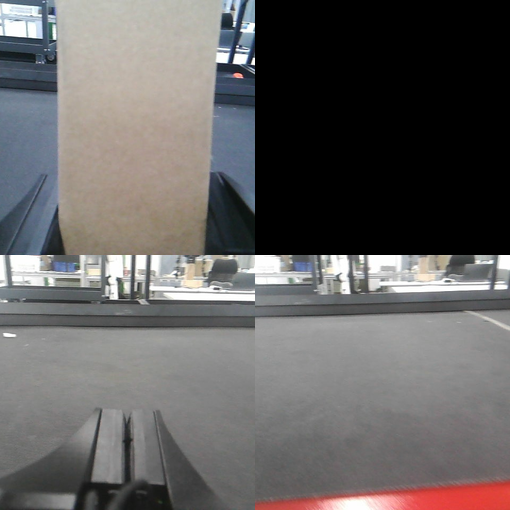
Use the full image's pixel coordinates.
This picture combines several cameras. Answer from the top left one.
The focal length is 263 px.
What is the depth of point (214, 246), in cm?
7.9
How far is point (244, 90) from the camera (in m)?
1.06
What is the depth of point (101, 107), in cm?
8.6
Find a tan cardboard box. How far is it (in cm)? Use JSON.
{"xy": [134, 106], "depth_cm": 8.6}
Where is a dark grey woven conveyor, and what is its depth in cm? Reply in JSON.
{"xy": [1, 128], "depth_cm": 73.8}
